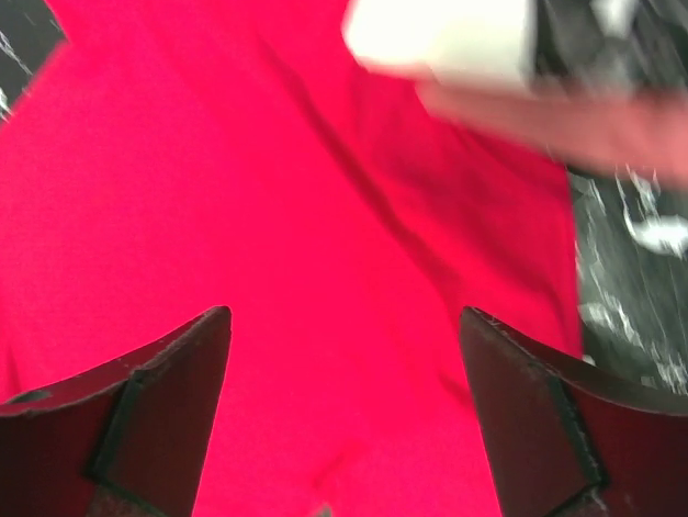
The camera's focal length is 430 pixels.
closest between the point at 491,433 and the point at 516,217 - the point at 491,433
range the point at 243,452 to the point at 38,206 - 29.6 cm
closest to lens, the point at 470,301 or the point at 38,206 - the point at 470,301
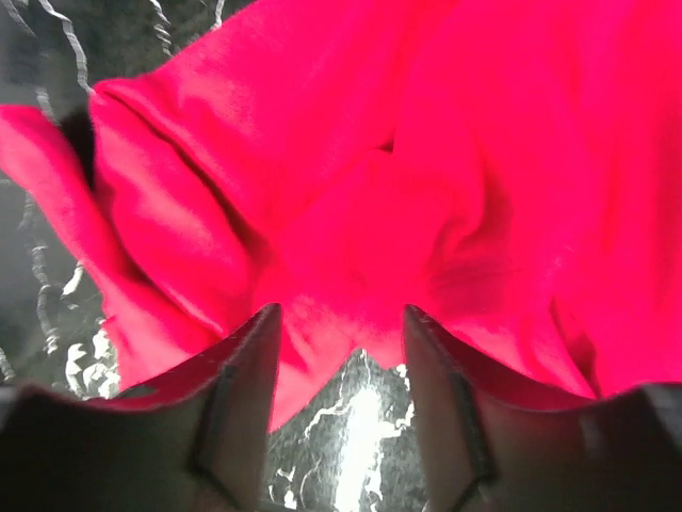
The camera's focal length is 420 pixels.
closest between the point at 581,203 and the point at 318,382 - the point at 581,203
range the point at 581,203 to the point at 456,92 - 5.7 cm
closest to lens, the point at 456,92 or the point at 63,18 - the point at 456,92
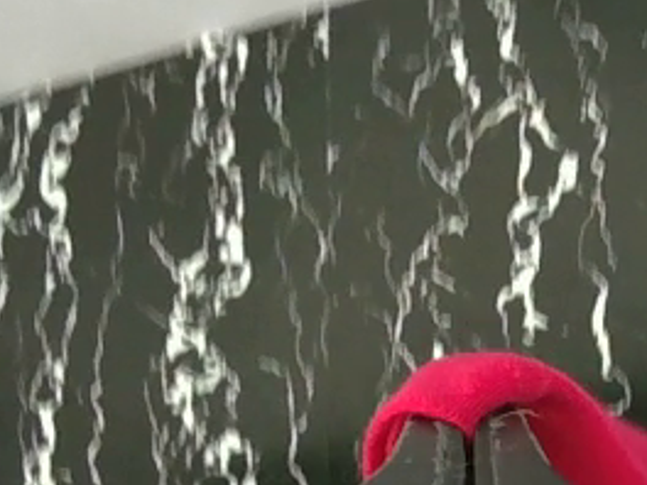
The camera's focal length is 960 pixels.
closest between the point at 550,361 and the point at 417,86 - the point at 550,361
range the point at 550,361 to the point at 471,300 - 6.1 cm
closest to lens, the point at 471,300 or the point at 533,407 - the point at 533,407
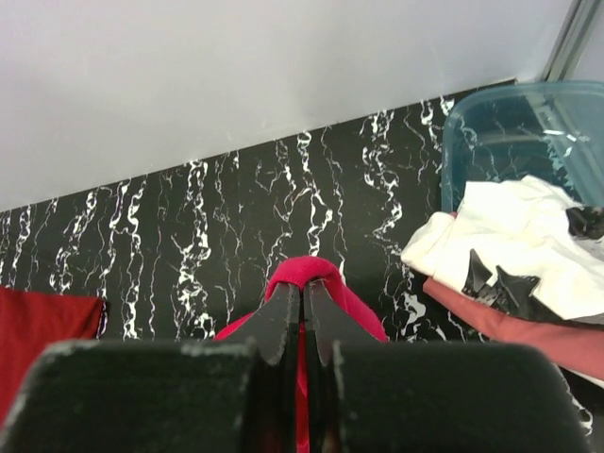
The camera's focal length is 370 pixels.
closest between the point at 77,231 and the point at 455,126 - the point at 455,126
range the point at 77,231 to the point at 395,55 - 66.2 cm
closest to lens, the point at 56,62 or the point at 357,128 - the point at 56,62
